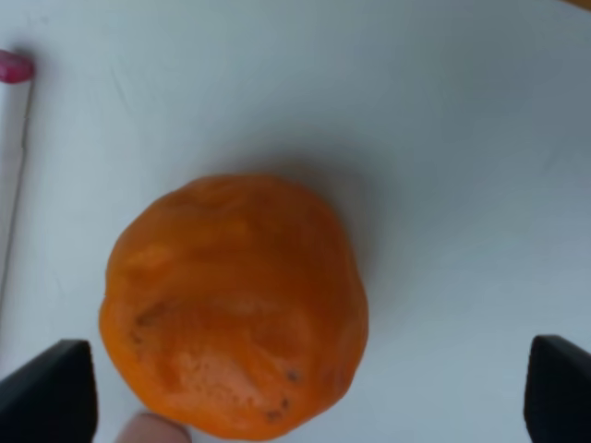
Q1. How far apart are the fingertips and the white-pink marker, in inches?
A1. 4.8

